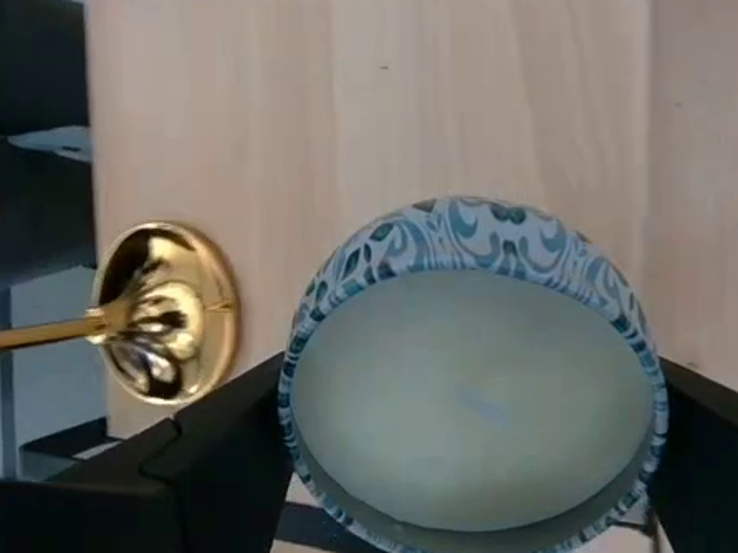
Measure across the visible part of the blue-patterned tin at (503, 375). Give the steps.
Actual size ≈ 5.8 cm
Edges: (286, 436), (647, 335)
Apparent size = √((647 - 286)² + (436 - 335)²) = 375 px
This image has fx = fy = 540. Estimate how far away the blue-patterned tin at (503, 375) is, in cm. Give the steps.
Distance from the camera = focal length · actual size / apparent size = 540 · 5.8 / 375 = 8.4 cm
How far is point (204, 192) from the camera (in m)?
0.186
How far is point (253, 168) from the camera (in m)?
0.177
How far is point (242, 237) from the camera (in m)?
0.180
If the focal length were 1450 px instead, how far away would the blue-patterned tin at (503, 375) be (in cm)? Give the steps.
Distance from the camera = focal length · actual size / apparent size = 1450 · 5.8 / 375 = 22.4 cm
